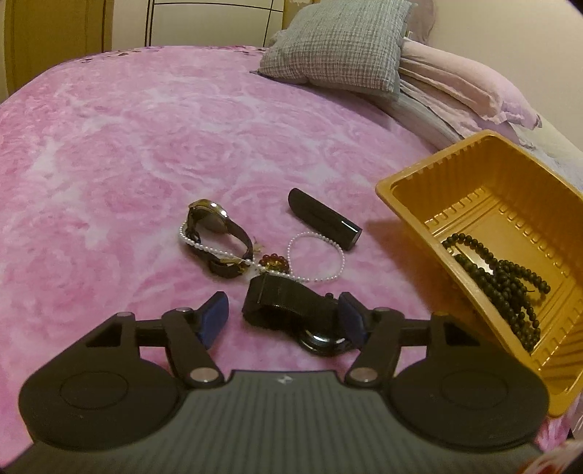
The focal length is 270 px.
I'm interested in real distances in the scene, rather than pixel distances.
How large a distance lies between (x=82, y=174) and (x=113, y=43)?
1.830m

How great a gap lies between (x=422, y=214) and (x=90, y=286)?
310mm

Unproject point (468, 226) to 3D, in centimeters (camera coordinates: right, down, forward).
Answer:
(20.3, -0.5, 25.1)

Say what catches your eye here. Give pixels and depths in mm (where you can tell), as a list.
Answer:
- gold-faced brown watch (215, 233): 213 mm
- pearl string (330, 252)
- yellow plastic tray (474, 204): 265 mm
- dark bead necklace (510, 284)
- red bead charm (273, 261): 196 mm
- black tube (324, 219): 238 mm

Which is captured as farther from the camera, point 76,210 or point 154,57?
point 154,57

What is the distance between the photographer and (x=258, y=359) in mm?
139

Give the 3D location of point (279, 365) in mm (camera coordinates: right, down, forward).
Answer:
(-3, 75, 139)

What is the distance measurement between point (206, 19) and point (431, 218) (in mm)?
2005

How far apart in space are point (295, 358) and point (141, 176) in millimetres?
229

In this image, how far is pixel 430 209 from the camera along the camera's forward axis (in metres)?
0.269

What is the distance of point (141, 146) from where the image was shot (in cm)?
29.3

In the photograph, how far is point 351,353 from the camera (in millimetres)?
153

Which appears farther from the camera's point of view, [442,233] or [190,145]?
[190,145]

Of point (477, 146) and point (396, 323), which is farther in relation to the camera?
point (477, 146)

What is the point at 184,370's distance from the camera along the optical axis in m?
0.061

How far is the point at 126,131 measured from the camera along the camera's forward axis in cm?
31.3

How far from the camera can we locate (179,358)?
67 mm

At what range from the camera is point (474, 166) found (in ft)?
0.856
